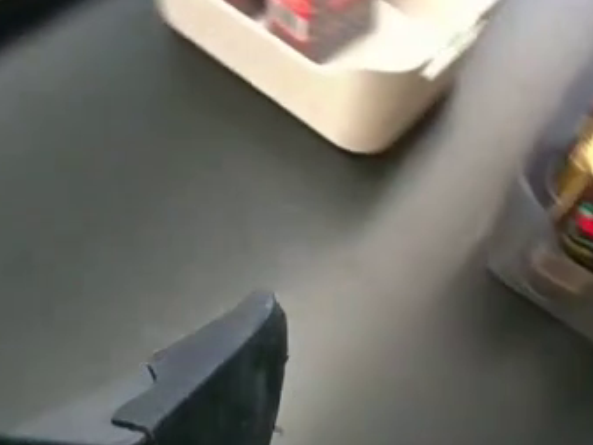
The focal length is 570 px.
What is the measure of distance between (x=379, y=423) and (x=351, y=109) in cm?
16.2

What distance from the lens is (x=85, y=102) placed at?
1.190 ft

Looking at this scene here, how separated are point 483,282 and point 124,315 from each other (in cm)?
18.8

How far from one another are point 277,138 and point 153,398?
0.296 meters

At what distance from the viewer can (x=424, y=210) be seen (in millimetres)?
337

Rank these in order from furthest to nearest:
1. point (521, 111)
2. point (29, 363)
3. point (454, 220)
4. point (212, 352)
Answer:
point (521, 111) > point (454, 220) > point (29, 363) > point (212, 352)

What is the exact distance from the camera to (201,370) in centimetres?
7.5

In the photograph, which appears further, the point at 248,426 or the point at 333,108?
the point at 333,108

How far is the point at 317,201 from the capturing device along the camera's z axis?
13.23 inches

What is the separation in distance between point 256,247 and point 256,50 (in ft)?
0.369

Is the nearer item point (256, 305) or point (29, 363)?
point (256, 305)

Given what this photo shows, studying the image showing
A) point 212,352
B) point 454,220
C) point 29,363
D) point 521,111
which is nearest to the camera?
point 212,352

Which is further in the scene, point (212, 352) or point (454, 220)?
point (454, 220)

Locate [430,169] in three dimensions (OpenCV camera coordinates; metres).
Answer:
(0.085, -0.033, 0.353)

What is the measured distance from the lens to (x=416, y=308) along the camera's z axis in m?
0.301

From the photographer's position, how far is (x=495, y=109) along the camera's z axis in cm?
38.4

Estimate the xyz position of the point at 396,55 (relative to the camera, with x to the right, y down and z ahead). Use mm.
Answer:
(71, -117, 391)

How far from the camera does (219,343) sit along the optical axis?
0.273 feet

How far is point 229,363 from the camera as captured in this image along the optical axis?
8.0 centimetres

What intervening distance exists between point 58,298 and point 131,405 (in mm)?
253

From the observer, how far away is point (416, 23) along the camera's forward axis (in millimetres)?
397

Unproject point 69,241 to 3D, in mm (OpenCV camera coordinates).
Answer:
(-114, 10, 316)

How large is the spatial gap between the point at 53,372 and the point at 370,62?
262 millimetres
